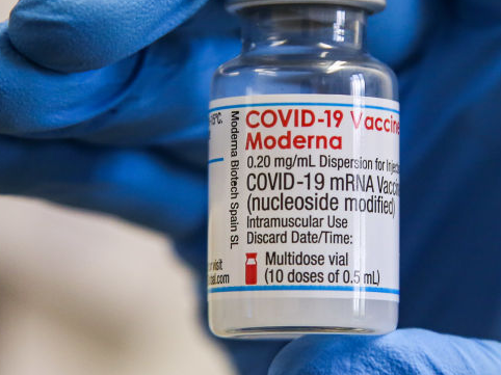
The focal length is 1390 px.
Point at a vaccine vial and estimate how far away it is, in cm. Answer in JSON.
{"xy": [304, 154], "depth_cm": 17.1}
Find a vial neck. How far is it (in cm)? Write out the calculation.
Location: (301, 28)
Opposite edges: (241, 28), (365, 27)
Apparent size = sqrt((365 - 241)^2 + (28 - 27)^2) = 124 px
True size ≈ 1.6 cm
Depth = focal length * true size / apparent size = 1390 * 1.6 / 124 = 17.9 cm
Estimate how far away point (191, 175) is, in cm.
23.9
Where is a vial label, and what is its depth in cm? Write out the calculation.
Location: (304, 196)
Opposite edges: (298, 95), (308, 294)
Apparent size = sqrt((308 - 298)^2 + (294 - 95)^2) = 199 px
True size ≈ 2.5 cm
Depth = focal length * true size / apparent size = 1390 * 2.5 / 199 = 17.5 cm
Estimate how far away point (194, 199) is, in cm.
23.6
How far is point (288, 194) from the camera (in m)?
0.170
